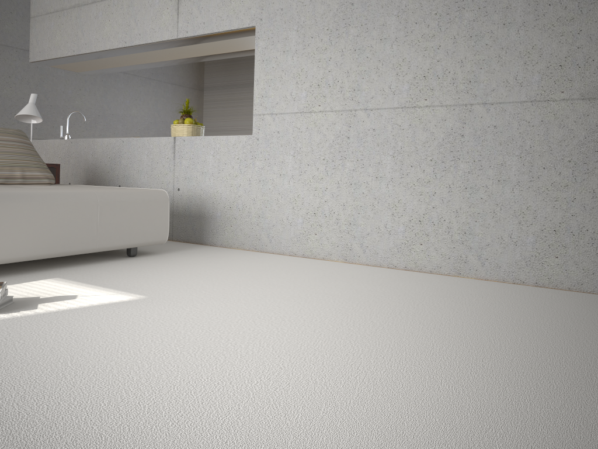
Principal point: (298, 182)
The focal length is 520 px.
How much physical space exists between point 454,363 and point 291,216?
8.38 ft

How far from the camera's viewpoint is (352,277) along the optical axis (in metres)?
3.41

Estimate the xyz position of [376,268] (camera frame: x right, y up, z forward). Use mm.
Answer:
(568, -627, 3792)

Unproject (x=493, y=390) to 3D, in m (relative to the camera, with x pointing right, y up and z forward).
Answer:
(0.61, -0.65, 1.62)

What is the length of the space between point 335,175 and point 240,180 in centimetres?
96

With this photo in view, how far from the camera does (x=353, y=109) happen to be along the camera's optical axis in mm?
4004

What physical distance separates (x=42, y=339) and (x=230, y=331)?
2.36 ft

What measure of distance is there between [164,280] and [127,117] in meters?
6.16

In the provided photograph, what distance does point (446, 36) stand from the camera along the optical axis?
11.9 feet

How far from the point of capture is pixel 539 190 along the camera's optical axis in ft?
10.8

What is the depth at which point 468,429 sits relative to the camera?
1.37 metres

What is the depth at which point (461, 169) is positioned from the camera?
3.57 m

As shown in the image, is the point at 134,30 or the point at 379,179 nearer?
the point at 379,179

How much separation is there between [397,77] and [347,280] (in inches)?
60.9

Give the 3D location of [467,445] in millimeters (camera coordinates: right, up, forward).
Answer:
(418, -651, 1281)

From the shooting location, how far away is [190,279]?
3216 millimetres

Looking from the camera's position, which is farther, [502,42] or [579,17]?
[502,42]

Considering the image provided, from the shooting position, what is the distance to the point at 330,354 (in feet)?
6.28

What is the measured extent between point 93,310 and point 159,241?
5.58ft

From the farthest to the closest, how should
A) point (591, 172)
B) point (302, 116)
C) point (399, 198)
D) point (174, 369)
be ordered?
point (302, 116)
point (399, 198)
point (591, 172)
point (174, 369)

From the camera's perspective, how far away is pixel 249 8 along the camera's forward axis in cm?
455

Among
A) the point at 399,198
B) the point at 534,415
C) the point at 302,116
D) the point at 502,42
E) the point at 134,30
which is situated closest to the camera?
the point at 534,415
